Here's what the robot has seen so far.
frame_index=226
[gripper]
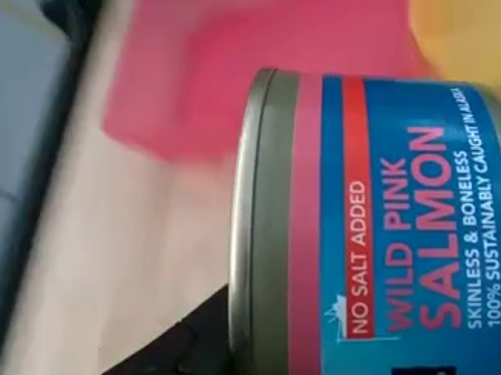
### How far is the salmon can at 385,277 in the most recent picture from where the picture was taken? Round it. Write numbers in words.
Six centimetres.

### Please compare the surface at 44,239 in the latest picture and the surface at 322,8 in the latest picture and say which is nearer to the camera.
The surface at 322,8 in the latest picture.

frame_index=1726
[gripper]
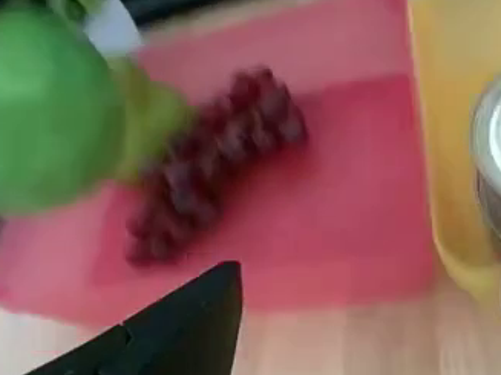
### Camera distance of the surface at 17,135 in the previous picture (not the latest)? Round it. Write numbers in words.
Two hundred thirty-nine centimetres.

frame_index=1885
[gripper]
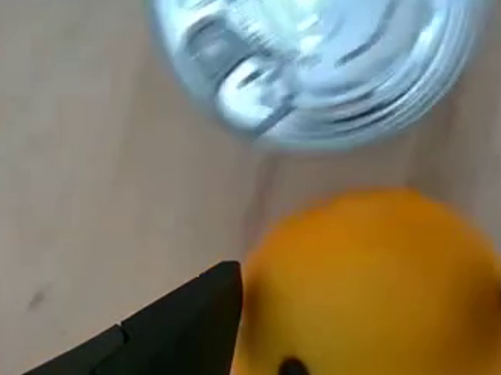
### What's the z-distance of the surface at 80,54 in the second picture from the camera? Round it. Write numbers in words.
Nineteen centimetres.

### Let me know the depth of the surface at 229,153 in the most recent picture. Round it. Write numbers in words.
Seventeen centimetres.

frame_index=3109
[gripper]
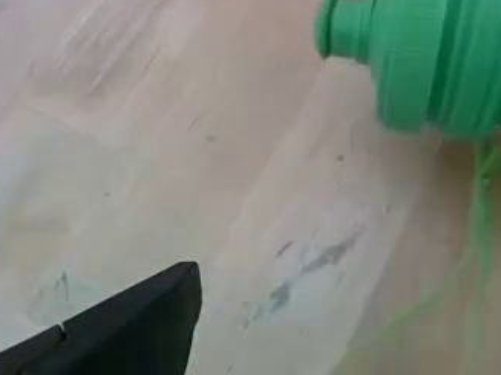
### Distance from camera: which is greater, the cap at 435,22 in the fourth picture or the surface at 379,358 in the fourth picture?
The surface at 379,358 in the fourth picture.

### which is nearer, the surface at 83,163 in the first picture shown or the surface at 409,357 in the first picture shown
The surface at 409,357 in the first picture shown.

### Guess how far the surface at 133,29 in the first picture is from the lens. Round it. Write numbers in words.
Forty-seven centimetres.

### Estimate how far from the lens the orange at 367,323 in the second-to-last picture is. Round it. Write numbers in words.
Ten centimetres.

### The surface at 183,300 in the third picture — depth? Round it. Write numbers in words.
Nine centimetres.

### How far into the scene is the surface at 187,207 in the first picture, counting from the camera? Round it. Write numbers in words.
Forty-three centimetres.

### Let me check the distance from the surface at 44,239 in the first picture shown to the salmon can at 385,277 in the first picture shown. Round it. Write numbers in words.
Fifty centimetres.

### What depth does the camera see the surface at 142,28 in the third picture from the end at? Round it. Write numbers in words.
Fifty-one centimetres.

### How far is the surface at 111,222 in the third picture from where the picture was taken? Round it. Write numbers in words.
Eighteen centimetres.

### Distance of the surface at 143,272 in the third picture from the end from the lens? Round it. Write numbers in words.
Thirty-four centimetres.

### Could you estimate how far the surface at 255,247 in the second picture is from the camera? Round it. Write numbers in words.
Thirty-one centimetres.

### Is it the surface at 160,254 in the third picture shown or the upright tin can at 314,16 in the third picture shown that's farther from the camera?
The surface at 160,254 in the third picture shown.

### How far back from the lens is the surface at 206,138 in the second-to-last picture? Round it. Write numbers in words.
Seventeen centimetres.

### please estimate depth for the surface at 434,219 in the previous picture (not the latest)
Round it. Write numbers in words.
Eleven centimetres.

